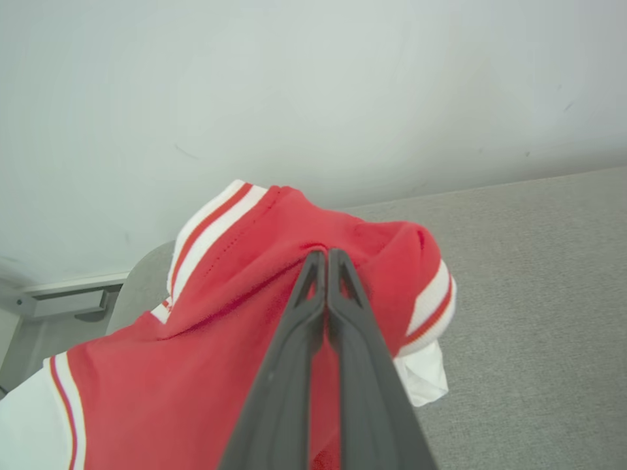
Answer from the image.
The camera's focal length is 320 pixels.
The z-distance from the camera to the point at (302, 155) is 47.3 centimetres.
Relative to the camera, the point at (80, 234) sits at a depth of 57.5 centimetres.
The image puts the point at (592, 132) at a depth of 48.1 centimetres.
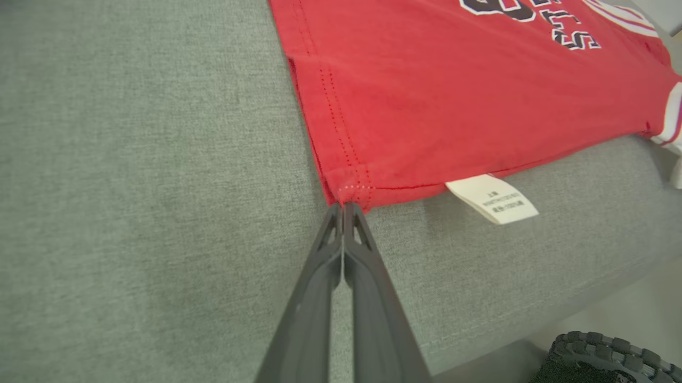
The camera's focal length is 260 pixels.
The z-distance from the camera to the black wheel at (613, 356) is 32.2 centimetres.
Relative to the camera, the red garment at (426, 107) sits at a depth of 14.7 centimetres.
The image puts the white care label at (493, 199) at a depth of 12.3 centimetres.
